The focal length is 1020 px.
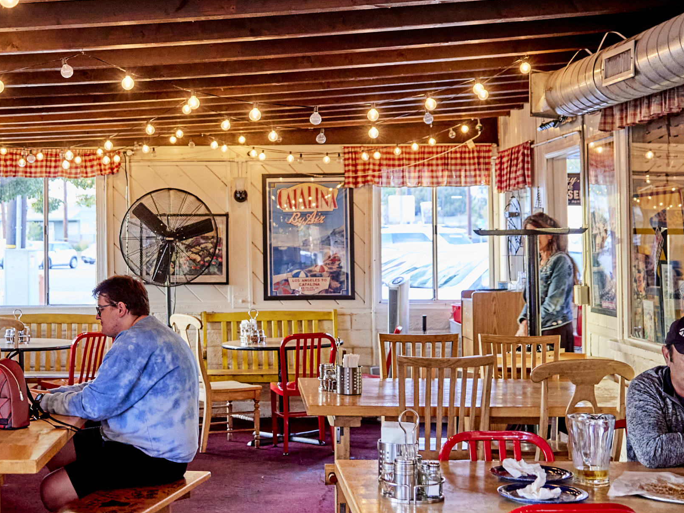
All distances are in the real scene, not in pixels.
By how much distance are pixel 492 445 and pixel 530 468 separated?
140cm

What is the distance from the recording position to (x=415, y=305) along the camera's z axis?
11.4 m

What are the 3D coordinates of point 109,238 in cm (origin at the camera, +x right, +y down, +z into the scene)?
(-268, -21, 1150)

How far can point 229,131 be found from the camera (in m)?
10.4

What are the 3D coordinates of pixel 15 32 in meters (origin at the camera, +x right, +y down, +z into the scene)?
(-1.81, -1.25, 5.45)

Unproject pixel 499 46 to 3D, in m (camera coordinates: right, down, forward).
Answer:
(0.96, -1.32, 6.55)

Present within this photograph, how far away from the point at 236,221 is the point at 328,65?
16.6 feet

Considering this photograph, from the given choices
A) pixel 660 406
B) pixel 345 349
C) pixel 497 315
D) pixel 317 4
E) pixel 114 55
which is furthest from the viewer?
pixel 345 349

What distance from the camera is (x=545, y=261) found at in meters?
8.36

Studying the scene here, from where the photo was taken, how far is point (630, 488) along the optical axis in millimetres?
3714

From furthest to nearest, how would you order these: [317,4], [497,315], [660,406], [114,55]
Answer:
[497,315] > [114,55] > [317,4] > [660,406]

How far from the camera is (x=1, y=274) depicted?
456 inches

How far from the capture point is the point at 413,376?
5540 mm

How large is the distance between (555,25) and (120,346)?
10.6 feet

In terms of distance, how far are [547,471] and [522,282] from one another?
5977mm

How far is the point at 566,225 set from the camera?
837cm

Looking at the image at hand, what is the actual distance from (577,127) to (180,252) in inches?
198

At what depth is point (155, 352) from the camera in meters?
4.66

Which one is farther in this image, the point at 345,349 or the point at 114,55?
the point at 345,349

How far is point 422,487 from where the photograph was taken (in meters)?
3.57

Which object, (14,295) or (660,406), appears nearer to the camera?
(660,406)

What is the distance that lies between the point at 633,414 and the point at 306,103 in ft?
16.8

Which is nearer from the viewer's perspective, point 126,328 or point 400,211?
point 126,328
